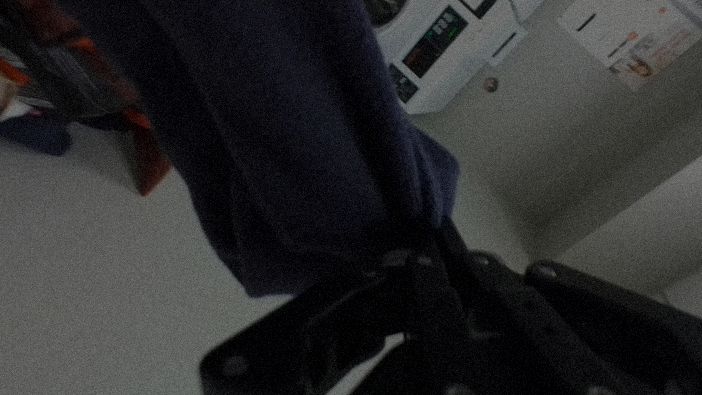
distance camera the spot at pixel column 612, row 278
Depth: 175.0 centimetres.
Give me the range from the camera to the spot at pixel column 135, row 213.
Its depth is about 76.9 centimetres.
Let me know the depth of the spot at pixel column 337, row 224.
It's about 15.2 centimetres away.
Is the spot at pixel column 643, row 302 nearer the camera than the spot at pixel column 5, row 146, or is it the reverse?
Looks like the spot at pixel column 643, row 302.
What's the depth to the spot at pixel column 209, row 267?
Looks like 79.6 centimetres.
